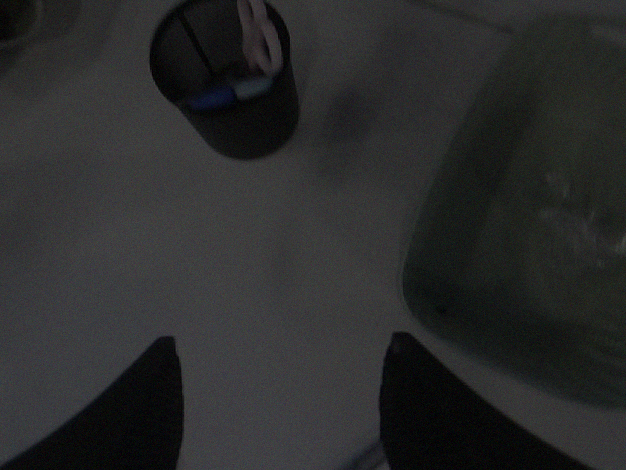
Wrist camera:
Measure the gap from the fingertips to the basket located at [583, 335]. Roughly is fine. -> 30 cm
